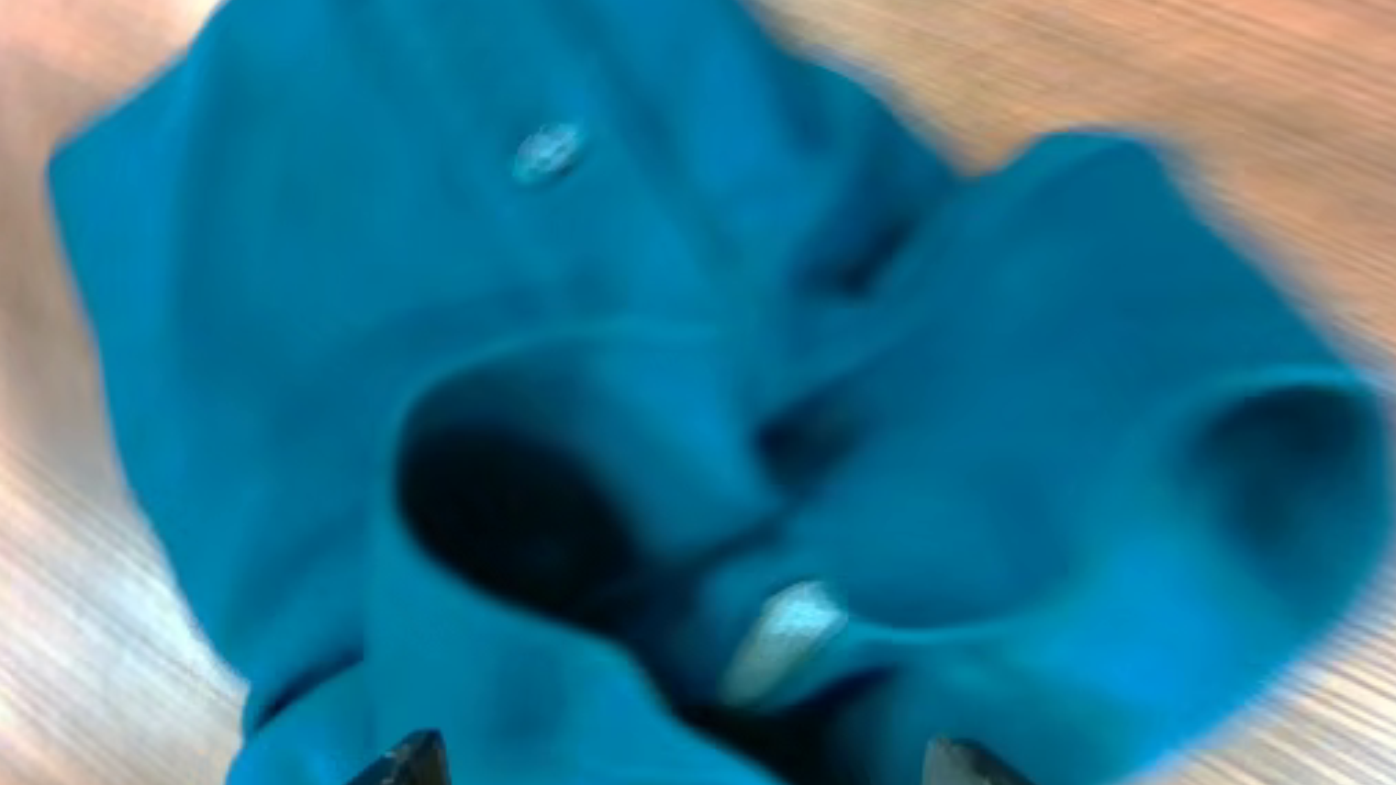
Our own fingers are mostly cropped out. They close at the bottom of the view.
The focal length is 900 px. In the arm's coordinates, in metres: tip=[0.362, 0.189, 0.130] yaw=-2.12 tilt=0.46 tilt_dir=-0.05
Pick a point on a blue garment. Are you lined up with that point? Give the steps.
Blue garment: pixel (474, 301)
Where the gripper would land: (837, 568)
Gap right in the picture ≈ -0.080 m
Gap up in the picture ≈ 0.065 m
Picture right, in the arm's axes = (cos(yaw), sin(yaw)) = (cos(-2.12), sin(-2.12)) = (-0.522, -0.853)
Picture up, in the arm's axes = (-sin(yaw), cos(yaw)) = (0.853, -0.522)
Move = gap right × picture right + gap up × picture up = -0.080 × (-0.522, -0.853) + 0.065 × (0.853, -0.522) = (0.097, 0.034) m
Target = tip + move = (0.362, 0.189) + (0.097, 0.034) = (0.459, 0.223) m
Length of the move = √(0.097² + 0.034²) = 0.103 m
Lined up (within 0.02 m)? 0.103 ≥ 0.02, so no
